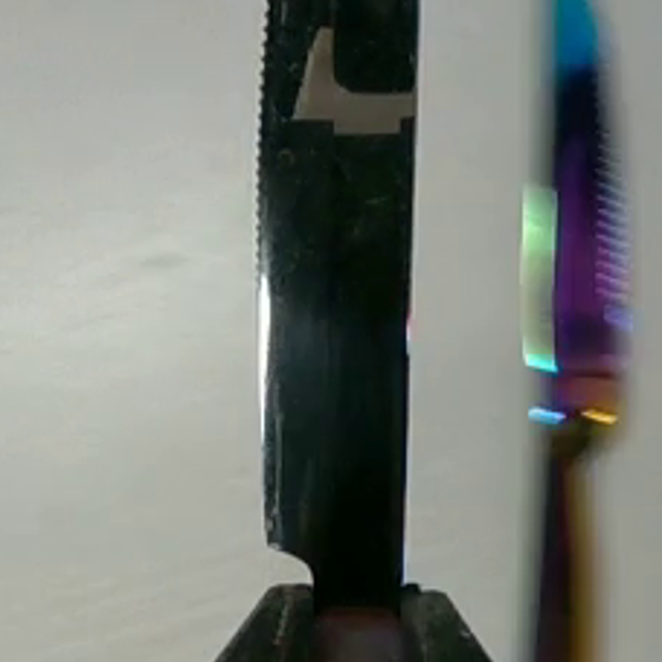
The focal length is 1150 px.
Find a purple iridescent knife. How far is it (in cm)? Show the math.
Position in the image: (576, 248)
Opposite edges: (524, 336), (625, 336)
Size in pixels = 625 - 524 = 101 px
Real size ≈ 2.4 cm
Distance from the camera = focal length · real size / size in pixels = 1150 · 2.4 / 101 = 27.3 cm
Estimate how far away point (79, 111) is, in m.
0.310
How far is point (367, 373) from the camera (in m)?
0.119
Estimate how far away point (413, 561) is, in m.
0.294
